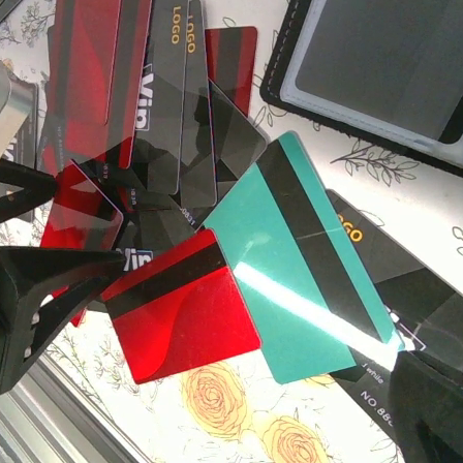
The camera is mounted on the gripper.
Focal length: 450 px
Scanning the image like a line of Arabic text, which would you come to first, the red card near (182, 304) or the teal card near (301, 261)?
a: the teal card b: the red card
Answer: a: the teal card
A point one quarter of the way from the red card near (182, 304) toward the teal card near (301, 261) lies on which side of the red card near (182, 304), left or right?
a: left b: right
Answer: b: right
